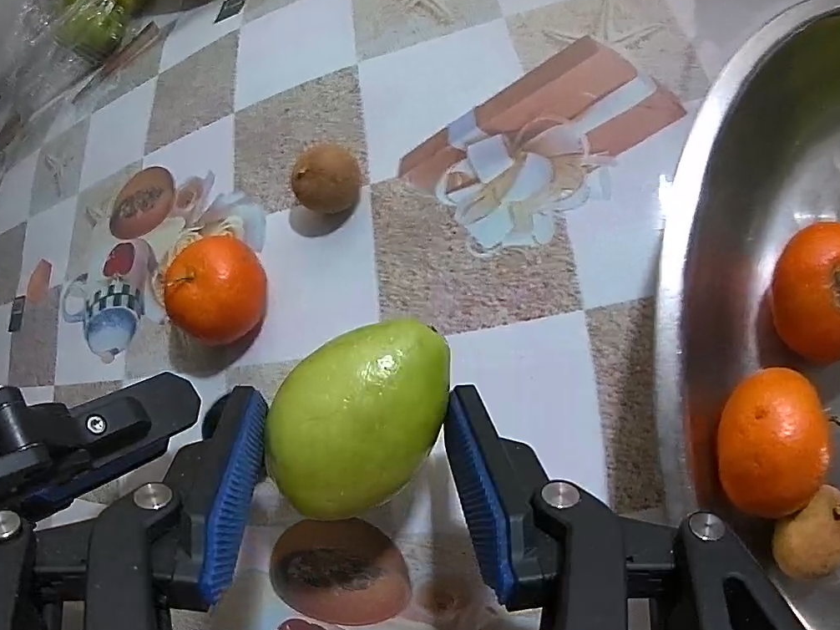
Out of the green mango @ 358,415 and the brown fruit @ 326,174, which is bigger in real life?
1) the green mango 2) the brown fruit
1) the green mango
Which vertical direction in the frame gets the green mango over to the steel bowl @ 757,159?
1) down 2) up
2) up
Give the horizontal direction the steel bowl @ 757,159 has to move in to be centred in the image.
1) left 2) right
1) left
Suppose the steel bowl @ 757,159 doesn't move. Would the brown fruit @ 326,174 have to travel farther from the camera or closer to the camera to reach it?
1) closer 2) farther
1) closer
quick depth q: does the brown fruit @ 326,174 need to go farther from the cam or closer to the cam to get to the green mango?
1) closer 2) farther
1) closer
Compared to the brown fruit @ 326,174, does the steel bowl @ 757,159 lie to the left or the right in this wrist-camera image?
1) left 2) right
2) right
